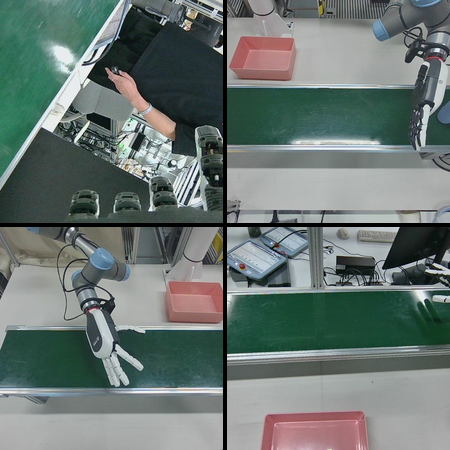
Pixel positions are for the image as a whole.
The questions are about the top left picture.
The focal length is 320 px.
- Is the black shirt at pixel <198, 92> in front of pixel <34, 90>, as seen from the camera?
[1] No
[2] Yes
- 1
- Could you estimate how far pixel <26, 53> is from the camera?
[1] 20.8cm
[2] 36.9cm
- 1
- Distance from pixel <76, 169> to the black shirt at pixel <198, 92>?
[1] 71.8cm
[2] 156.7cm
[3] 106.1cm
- 1
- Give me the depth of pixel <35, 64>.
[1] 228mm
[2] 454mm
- 1
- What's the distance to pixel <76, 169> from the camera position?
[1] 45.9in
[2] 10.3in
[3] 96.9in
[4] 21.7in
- 4
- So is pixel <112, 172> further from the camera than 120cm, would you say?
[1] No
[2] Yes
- 1
